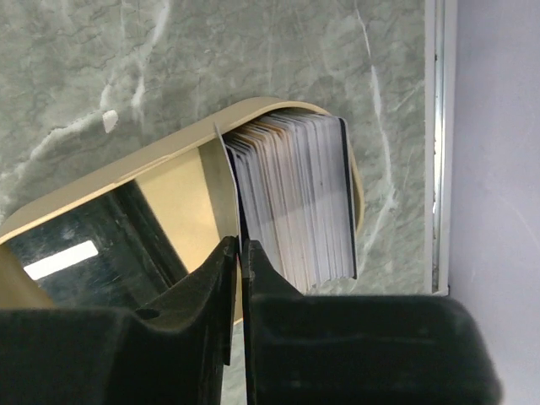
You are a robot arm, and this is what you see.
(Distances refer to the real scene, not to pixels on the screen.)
**Report the point-to-point distance between the spot at pixel x=192, y=74 and the spot at pixel x=412, y=116.**
0.15 metres.

**Report the point-to-point distance between the spot at pixel x=281, y=84 and the spot at pixel x=488, y=256.**
0.25 metres.

**Report the point-to-point distance between the spot at pixel x=30, y=382 and the spot at pixel x=69, y=78.**
0.17 metres.

**nearer the camera? the spot at pixel x=192, y=74 or the spot at pixel x=30, y=382**
The spot at pixel x=30, y=382.

